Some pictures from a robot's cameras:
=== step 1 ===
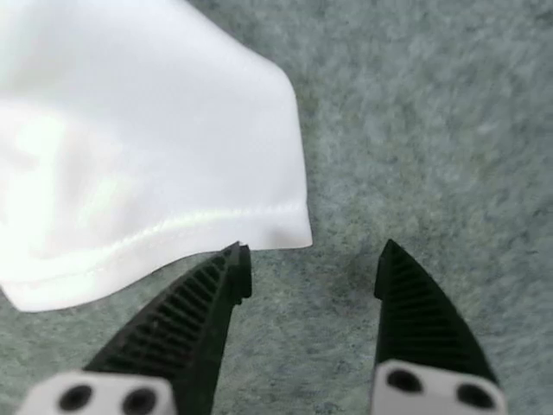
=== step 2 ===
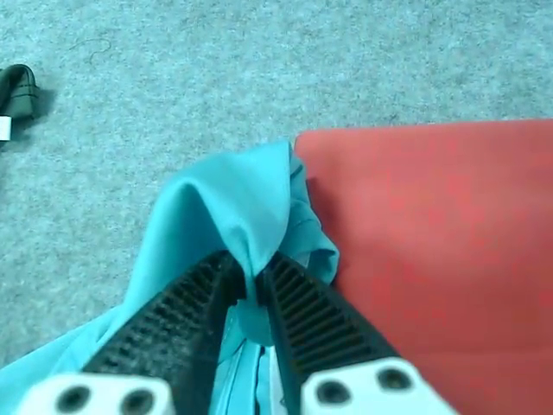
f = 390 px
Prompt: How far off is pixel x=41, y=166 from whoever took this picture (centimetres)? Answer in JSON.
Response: {"estimate_cm": 22.4}

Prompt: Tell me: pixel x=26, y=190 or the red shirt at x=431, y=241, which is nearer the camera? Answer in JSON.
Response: {"estimate": "red shirt at x=431, y=241"}

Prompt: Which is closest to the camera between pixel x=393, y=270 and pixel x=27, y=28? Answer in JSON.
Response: {"estimate": "pixel x=393, y=270"}

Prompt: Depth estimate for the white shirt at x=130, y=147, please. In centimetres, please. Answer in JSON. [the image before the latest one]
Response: {"estimate_cm": 12.6}

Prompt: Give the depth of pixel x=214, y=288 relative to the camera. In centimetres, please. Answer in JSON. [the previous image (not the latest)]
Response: {"estimate_cm": 10.9}

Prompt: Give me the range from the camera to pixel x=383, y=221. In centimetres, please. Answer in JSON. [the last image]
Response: {"estimate_cm": 15.8}

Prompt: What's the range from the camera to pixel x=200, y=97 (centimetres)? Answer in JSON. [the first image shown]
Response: {"estimate_cm": 11.7}

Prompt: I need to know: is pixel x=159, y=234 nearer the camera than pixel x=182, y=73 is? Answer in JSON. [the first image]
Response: {"estimate": false}

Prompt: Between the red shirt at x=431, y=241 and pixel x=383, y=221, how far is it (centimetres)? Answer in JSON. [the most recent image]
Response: {"estimate_cm": 1.9}

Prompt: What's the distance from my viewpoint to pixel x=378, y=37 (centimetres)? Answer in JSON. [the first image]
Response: {"estimate_cm": 10.9}

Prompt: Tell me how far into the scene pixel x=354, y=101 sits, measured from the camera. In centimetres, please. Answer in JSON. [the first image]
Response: {"estimate_cm": 11.7}

